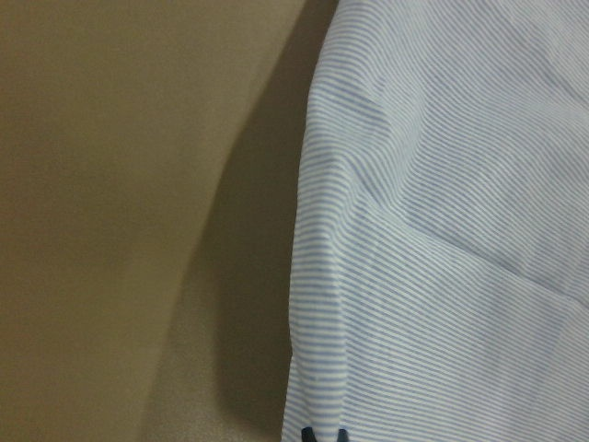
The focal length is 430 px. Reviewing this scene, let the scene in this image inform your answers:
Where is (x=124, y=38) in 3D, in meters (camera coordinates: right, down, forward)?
(-0.064, -0.070, 0.161)

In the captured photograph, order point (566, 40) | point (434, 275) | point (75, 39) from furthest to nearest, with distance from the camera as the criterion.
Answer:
point (566, 40) → point (434, 275) → point (75, 39)

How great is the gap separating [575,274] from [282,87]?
8.33 inches

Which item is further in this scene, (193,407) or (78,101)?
(193,407)

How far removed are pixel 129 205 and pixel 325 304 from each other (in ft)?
0.28

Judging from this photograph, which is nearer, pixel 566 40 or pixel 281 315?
pixel 281 315

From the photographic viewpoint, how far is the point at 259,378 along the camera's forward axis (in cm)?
19.3

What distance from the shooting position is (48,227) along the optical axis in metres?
0.16

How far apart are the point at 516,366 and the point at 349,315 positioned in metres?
0.12

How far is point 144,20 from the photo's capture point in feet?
0.54

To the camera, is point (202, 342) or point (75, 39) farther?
point (202, 342)

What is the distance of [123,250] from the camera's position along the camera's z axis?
16.7cm

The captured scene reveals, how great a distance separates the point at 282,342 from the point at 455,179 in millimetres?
116

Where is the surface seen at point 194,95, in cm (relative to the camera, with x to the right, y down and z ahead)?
(-4.0, -5.2, 17.2)

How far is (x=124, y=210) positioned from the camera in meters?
0.17

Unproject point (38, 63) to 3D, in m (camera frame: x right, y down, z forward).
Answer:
(-0.091, -0.057, 0.151)

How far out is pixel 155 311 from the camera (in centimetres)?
17.3

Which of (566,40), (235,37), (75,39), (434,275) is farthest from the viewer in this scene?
(566,40)

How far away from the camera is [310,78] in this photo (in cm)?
19.1

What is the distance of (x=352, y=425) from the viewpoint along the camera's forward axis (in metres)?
0.20

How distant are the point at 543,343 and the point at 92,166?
261 millimetres

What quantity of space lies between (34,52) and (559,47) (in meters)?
0.26

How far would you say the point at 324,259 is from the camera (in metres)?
0.16
